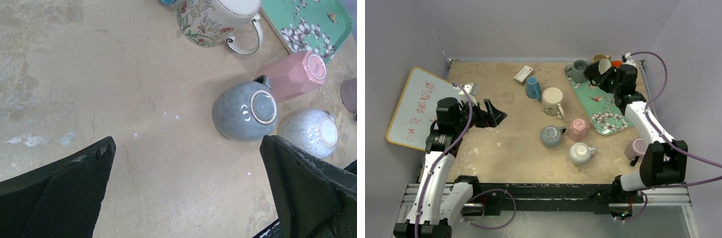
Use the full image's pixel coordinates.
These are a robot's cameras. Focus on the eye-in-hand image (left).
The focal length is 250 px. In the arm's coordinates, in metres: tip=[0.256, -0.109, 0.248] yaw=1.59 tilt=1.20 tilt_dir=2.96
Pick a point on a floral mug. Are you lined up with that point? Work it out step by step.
Floral mug: pixel (222, 5)
Going straight down, the gripper lands at: (118, 164)
Error right in the image ≈ 0.096 m
Error up in the image ≈ 0.217 m
Image right, in the arm's axes = (cos(yaw), sin(yaw)) = (cos(1.59), sin(1.59)) = (-0.019, 1.000)
Image up, in the arm's axes = (-sin(yaw), cos(yaw)) = (-1.000, -0.019)
Move = error right * image right + error up * image up = 0.096 * (-0.019, 1.000) + 0.217 * (-1.000, -0.019) = (-0.219, 0.092) m
New position = tip + move = (0.256, -0.109) + (-0.219, 0.092) = (0.037, -0.017) m
Length of the move = sqrt((-0.219)^2 + 0.092^2) = 0.238 m
Lined up (within 0.02 m)? 0.238 >= 0.02, so no
